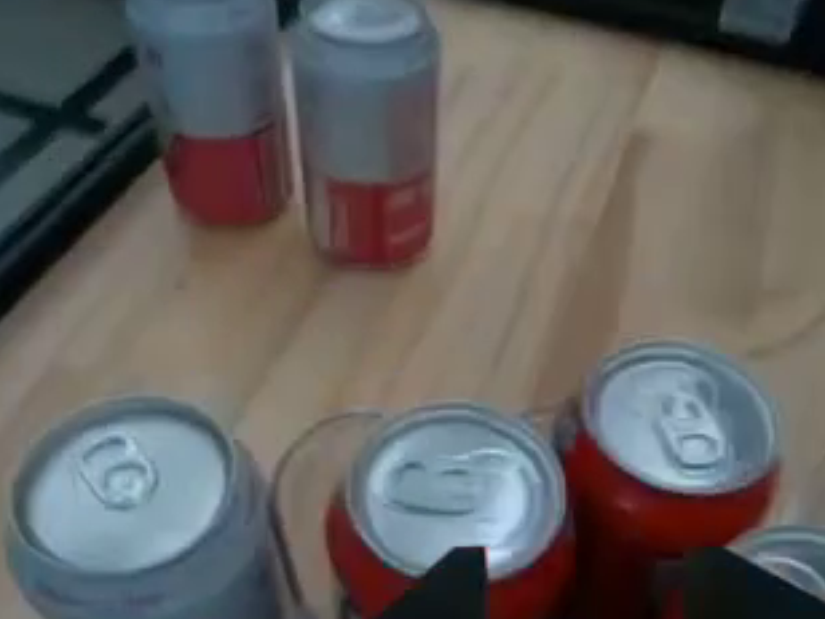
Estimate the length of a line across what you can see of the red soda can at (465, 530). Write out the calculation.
Actual size ≈ 6.2 cm
Edges: (333, 499), (573, 556)
Size in the image = √((573 − 333)² + (556 − 499)²) = 247 px
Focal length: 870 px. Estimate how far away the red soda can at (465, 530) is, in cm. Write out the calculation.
Distance = focal length × actual size / size in the image = 870 × 6.2 / 247 = 21.8 cm
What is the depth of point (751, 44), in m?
0.609
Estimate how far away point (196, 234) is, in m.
0.453
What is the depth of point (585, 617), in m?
0.262
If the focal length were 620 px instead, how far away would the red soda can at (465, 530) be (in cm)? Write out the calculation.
Distance = focal length × actual size / size in the image = 620 × 6.2 / 247 = 15.6 cm
